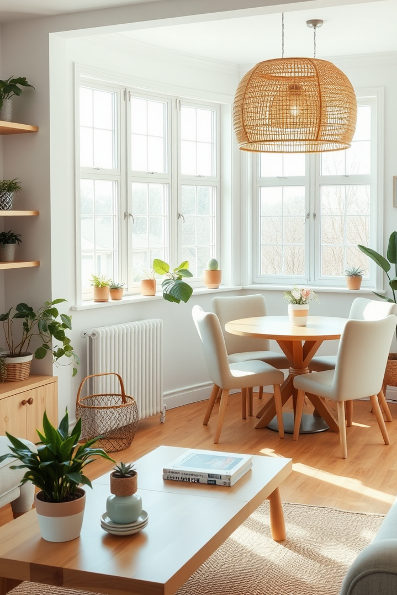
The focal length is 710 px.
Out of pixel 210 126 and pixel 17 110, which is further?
pixel 210 126

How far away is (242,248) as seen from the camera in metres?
6.21

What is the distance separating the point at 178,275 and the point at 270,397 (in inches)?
54.4

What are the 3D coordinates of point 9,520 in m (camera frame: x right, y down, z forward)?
(-0.91, 1.07, 3.49)

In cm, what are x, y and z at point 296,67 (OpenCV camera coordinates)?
(54, -128, 390)

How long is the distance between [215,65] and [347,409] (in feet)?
9.66

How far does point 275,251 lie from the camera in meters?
6.18

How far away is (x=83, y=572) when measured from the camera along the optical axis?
2061 mm

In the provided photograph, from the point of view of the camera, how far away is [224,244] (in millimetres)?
6151

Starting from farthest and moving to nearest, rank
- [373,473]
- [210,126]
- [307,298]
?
1. [210,126]
2. [307,298]
3. [373,473]

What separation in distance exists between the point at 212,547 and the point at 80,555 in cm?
41

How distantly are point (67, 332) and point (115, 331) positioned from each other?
1.11 ft

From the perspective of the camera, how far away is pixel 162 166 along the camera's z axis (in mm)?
5523

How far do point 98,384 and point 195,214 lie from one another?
1.83 meters

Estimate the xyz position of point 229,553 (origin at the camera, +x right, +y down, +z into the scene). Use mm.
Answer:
(131, 1079, 3031)

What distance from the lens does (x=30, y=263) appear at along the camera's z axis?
4.22 meters

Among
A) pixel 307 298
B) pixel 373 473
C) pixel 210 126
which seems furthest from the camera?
pixel 210 126

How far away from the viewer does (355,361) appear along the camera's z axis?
427 cm

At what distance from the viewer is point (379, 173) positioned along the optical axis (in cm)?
566

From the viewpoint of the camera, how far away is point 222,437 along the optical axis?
4.78m

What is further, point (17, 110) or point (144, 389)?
point (144, 389)

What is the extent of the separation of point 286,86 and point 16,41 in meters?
1.68

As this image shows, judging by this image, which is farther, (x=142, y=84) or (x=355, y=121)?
(x=142, y=84)
